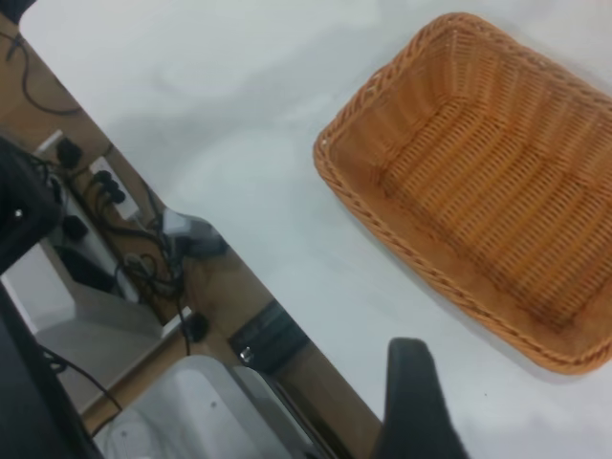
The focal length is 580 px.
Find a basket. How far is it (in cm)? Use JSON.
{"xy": [469, 155], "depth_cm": 56.8}
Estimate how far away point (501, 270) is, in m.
0.527
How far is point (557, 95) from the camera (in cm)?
49.9
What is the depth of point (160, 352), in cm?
147.6
